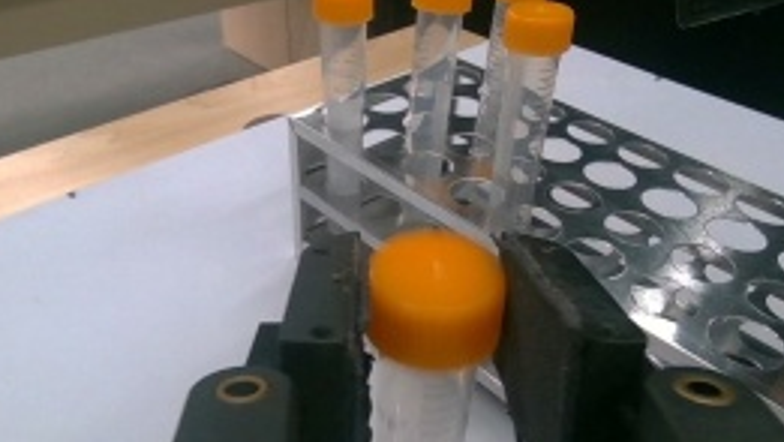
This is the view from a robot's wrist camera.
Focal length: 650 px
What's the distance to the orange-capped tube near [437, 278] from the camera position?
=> That's 0.078 metres.
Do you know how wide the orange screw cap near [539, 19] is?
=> About 0.020 metres, judging by the image.
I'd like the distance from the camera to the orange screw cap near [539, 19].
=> Somewhere near 0.194 metres.
